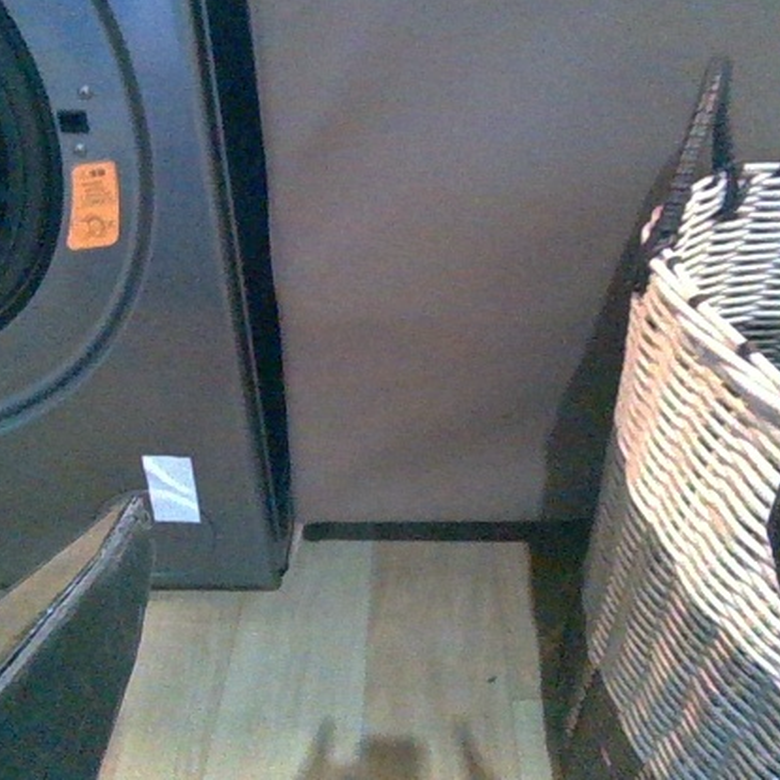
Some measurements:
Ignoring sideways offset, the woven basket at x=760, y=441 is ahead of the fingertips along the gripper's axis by 14.7cm.
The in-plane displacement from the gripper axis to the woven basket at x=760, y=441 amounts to 13.4cm to the right and 10.5cm down.
